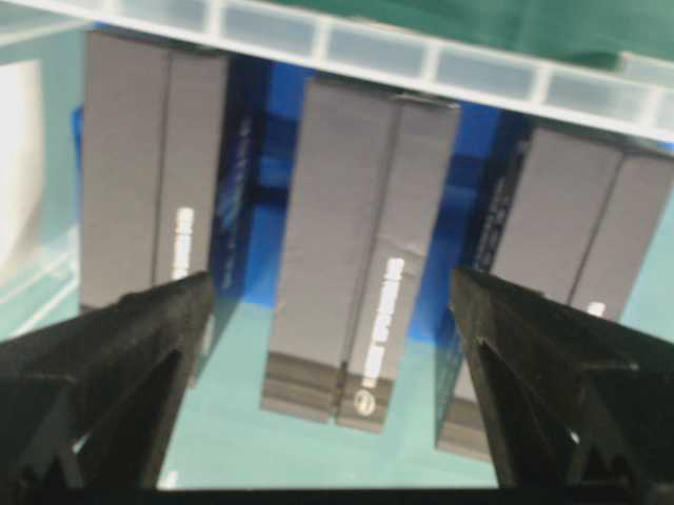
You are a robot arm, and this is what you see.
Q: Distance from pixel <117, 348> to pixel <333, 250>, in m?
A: 0.164
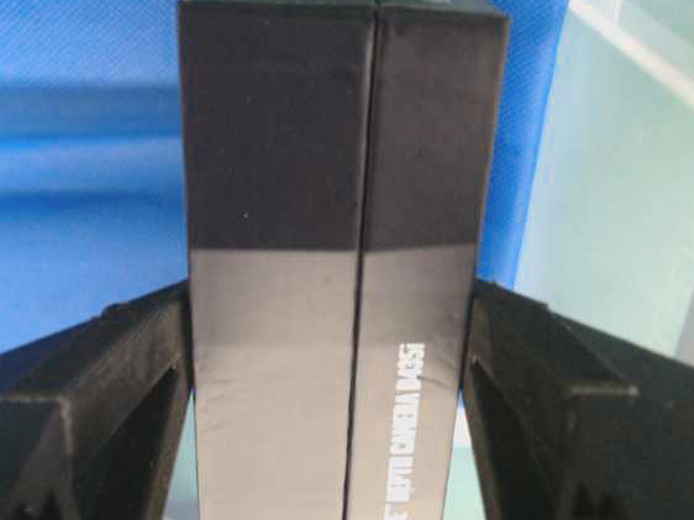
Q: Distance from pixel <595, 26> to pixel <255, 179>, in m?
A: 0.103
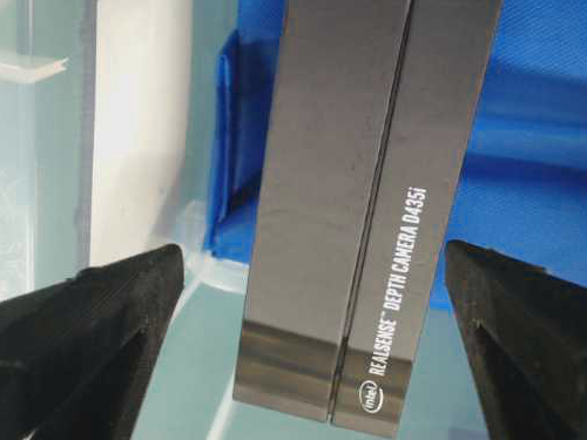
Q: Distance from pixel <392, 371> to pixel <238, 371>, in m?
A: 0.047
